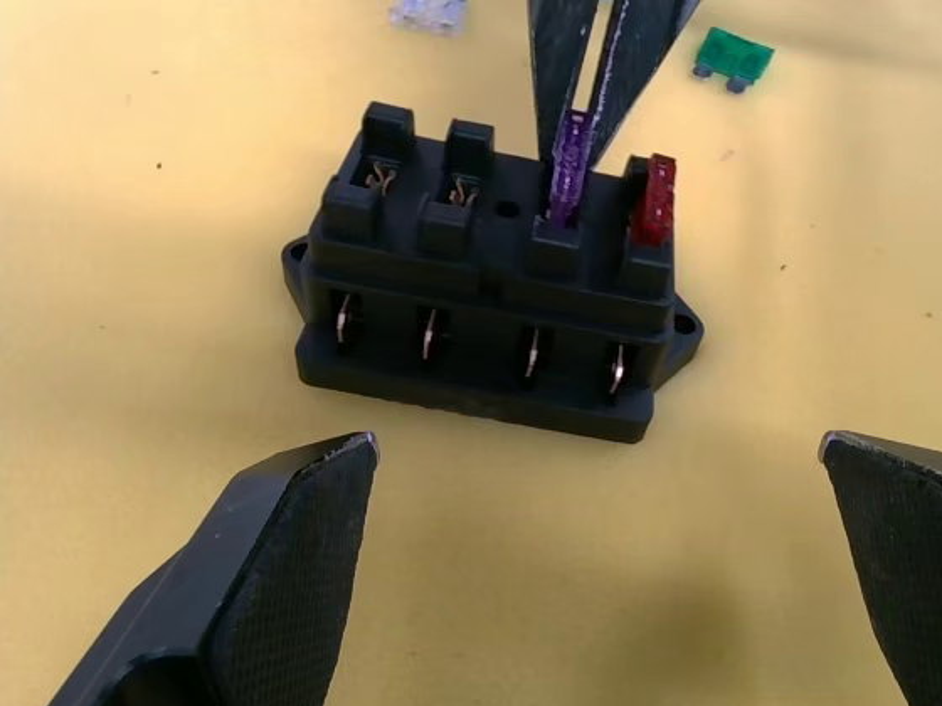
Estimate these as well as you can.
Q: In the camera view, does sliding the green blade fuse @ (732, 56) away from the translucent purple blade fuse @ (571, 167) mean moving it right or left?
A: right
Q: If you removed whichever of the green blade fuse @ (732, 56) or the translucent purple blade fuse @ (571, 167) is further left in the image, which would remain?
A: the green blade fuse
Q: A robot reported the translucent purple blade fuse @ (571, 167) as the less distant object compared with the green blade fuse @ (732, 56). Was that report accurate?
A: yes
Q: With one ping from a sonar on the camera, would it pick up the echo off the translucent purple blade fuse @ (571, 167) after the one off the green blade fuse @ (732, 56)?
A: no
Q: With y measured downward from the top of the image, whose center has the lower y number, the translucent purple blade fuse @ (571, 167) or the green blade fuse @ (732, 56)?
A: the green blade fuse
